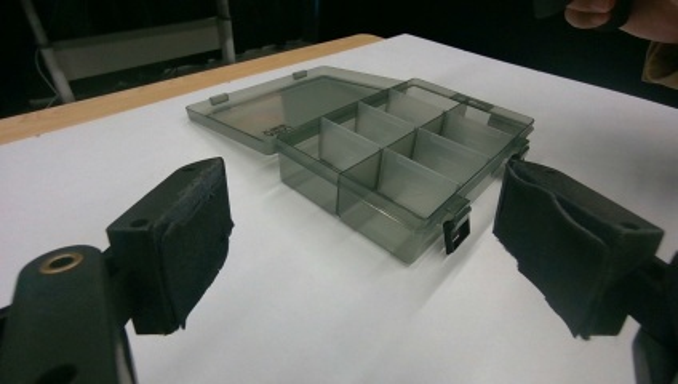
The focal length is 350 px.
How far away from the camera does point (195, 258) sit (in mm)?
80

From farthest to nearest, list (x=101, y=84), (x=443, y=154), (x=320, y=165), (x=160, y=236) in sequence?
(x=101, y=84), (x=443, y=154), (x=320, y=165), (x=160, y=236)

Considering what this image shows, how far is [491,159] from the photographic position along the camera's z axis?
250 mm

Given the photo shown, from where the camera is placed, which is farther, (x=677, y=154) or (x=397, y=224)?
(x=677, y=154)

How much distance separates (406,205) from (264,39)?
2304mm

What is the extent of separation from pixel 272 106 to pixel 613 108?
45.1 cm

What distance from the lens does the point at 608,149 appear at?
1.212ft

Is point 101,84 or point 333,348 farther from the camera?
point 101,84

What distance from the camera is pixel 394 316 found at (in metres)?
0.195

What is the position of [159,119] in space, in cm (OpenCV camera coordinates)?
(-18.2, -7.4, 35.0)

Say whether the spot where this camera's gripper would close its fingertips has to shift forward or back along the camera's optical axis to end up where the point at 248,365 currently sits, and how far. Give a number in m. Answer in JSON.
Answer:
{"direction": "forward", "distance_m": 0.059}

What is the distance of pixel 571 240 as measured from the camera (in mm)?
75

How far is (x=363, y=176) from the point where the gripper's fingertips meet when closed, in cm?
14.4

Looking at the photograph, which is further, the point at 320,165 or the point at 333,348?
the point at 320,165

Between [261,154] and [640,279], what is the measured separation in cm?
28.4

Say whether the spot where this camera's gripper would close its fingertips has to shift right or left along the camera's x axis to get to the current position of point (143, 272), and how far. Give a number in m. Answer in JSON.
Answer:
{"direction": "left", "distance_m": 0.044}

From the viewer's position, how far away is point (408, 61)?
549 mm

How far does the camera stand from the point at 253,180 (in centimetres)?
28.3

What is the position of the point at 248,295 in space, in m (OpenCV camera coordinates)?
(-0.052, 0.059, 0.198)

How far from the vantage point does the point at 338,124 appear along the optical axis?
1.006 feet

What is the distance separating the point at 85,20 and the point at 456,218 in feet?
6.330

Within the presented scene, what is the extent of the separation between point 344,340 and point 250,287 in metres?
0.062

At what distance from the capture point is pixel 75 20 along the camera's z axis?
1.496 metres

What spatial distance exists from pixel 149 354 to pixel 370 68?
1.497 ft

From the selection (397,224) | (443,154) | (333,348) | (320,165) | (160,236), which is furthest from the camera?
(443,154)

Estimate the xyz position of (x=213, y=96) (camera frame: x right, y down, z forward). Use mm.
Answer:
(-141, -107, 388)

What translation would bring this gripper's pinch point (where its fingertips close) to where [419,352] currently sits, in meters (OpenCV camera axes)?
(0.037, 0.087, 0.071)
